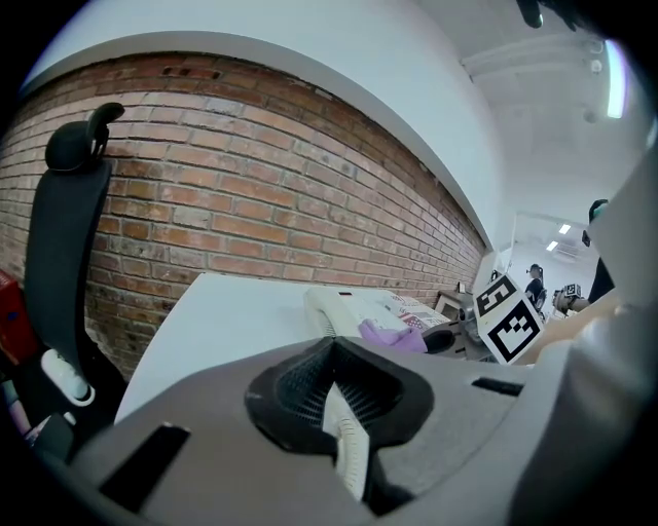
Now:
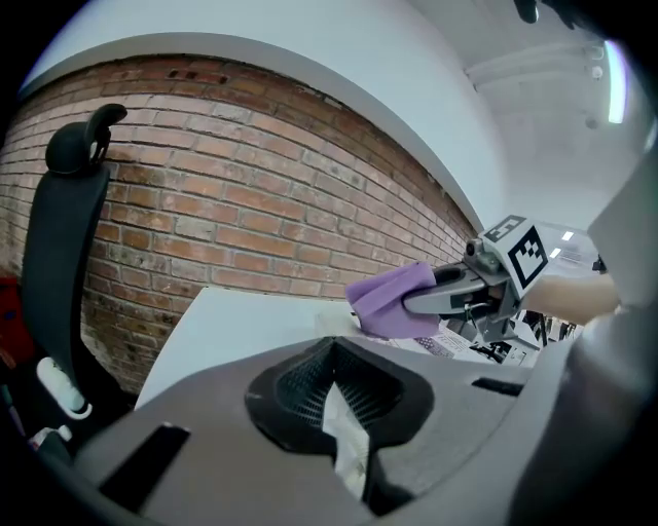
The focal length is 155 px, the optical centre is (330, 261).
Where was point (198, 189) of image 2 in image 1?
[194, 180]
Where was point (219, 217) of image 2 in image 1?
[214, 206]
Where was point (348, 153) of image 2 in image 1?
[338, 142]
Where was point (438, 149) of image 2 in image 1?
[429, 138]
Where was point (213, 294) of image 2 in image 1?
[209, 281]
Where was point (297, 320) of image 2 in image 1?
[289, 301]
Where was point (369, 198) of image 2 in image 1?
[360, 186]
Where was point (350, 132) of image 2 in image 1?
[340, 121]
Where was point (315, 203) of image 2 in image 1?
[306, 191]
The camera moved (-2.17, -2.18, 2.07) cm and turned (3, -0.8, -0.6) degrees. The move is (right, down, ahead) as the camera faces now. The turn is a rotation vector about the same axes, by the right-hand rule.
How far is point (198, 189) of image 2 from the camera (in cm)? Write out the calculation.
Match in image 1: (194, 180)
Lens distortion: too large to triangulate
Depth by eye ≈ 32.3 cm
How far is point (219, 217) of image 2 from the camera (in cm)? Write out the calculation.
Match in image 1: (214, 206)
Lens distortion: too large to triangulate
Depth by eye ≈ 36.6 cm
